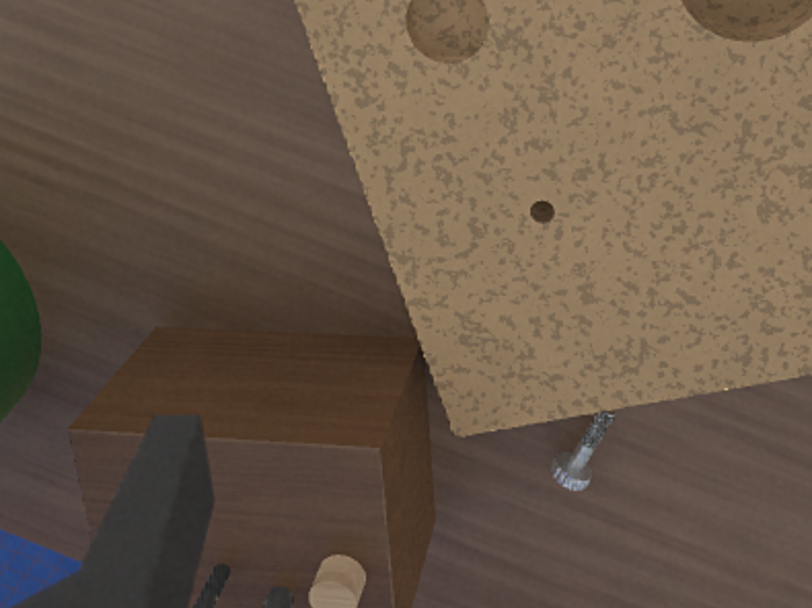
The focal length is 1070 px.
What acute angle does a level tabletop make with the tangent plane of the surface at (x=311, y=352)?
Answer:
90°
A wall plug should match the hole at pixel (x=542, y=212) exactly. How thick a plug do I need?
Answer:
0.6 cm
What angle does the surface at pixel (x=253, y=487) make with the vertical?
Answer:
90°
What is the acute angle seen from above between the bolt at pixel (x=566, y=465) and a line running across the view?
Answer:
67°
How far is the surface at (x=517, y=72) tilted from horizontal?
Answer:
0°
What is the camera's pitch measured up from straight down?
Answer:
30°
